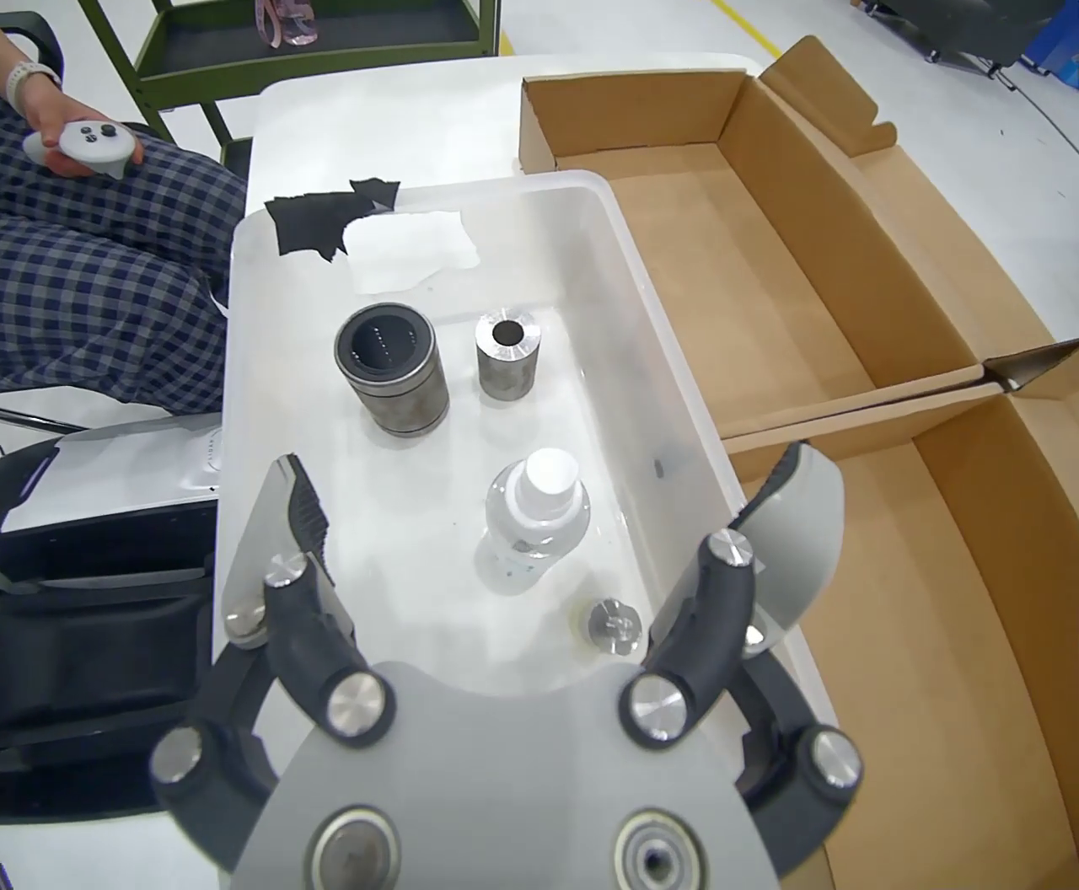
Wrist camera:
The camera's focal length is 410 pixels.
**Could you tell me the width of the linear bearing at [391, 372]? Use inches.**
The width of the linear bearing at [391, 372] is 1.9 inches.

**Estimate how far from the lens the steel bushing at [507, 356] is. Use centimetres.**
In camera coordinates, the steel bushing at [507, 356] has a depth of 22.8 centimetres.

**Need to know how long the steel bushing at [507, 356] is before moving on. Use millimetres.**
In the real world, the longest dimension of the steel bushing at [507, 356] is about 56 millimetres.

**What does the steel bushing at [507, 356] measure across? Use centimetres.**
The steel bushing at [507, 356] is roughly 3.5 centimetres across.

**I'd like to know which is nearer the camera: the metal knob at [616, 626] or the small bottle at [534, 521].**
Measured from the camera, the closer of the metal knob at [616, 626] and the small bottle at [534, 521] is the small bottle.

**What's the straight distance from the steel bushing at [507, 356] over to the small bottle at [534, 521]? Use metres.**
The estimated distance from the small bottle at [534, 521] to the steel bushing at [507, 356] is 0.122 metres.

